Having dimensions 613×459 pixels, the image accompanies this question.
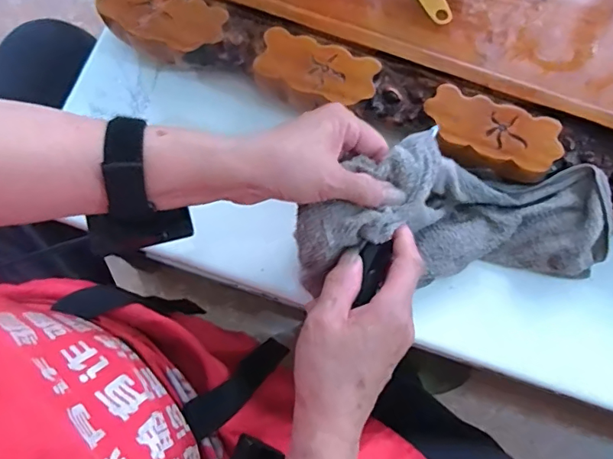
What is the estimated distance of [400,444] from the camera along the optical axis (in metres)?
0.454

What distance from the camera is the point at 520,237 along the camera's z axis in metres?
0.433

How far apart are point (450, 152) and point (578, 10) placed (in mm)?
207

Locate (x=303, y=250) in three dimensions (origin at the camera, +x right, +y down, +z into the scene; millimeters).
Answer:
(-2, 15, 348)

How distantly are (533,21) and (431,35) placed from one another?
103 mm

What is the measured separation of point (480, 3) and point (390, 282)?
303mm

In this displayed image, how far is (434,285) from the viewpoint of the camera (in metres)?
0.438

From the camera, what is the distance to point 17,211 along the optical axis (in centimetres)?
29.1

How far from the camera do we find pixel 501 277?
1.453 ft

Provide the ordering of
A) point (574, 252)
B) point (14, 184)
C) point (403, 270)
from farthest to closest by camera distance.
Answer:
1. point (574, 252)
2. point (403, 270)
3. point (14, 184)

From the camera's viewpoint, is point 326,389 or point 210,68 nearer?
point 326,389

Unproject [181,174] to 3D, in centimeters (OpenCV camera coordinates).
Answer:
(-7.6, -3.4, 29.7)

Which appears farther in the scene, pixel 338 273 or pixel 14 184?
pixel 338 273

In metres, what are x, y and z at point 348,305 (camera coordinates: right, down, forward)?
(0.028, 0.049, 0.321)

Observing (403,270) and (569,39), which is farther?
(569,39)

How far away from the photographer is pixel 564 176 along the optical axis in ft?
1.392

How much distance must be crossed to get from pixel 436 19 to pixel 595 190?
8.24 inches

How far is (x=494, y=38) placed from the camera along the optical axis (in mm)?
444

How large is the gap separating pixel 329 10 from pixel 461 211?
0.729 feet

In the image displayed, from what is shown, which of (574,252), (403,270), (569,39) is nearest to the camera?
(403,270)

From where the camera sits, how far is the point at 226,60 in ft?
1.467

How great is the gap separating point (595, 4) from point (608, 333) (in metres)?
0.315

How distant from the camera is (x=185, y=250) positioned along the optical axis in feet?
1.422
